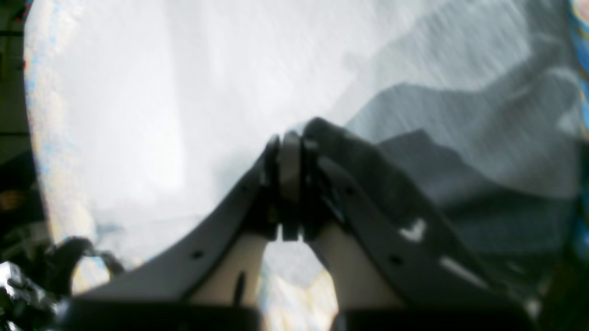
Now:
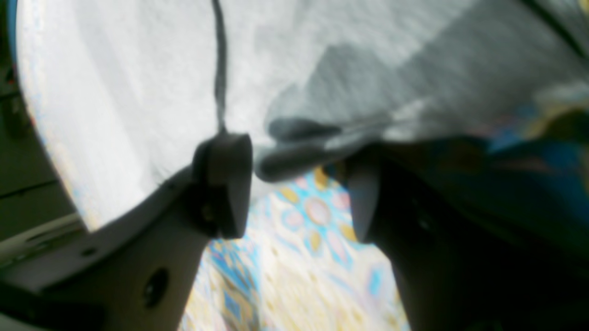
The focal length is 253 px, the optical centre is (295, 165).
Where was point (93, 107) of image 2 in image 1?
[147, 73]
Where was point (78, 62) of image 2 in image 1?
[151, 31]
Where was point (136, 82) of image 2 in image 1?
[221, 66]
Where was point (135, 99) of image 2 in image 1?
[211, 78]
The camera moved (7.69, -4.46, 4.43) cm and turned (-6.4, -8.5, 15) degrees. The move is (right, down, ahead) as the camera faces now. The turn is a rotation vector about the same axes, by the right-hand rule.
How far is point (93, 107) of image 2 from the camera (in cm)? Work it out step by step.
Match in image 1: (147, 73)
Lens distortion: small
With the camera's turn undone = (147, 73) rotated by (6.4, 8.5, -15) degrees = (168, 84)
Parallax in x = 168 − 93 = 75 px
Pixels from centre = 168 − 295 = -127 px
Depth = (focal length × move right − pixels from centre × move ahead) ÷ parallax = (253 × 7.69 − (-127) × 4.43) ÷ 75 = (1945.57 − (-562.61)) ÷ 75 = 2508.18 ÷ 75 = 33.4 cm
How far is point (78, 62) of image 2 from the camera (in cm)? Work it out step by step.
Match in image 1: (151, 31)
Lens distortion: small
With the camera's turn undone = (151, 31) rotated by (6.4, 8.5, -15) degrees = (159, 43)
Parallax in x = 159 − 78 = 81 px
Pixels from centre = 159 − 295 = -136 px
Depth = (focal length × move right − pixels from centre × move ahead) ÷ parallax = (253 × 7.69 − (-136) × 4.43) ÷ 81 = (1945.57 − (-602.48)) ÷ 81 = 2548.05 ÷ 81 = 31.5 cm
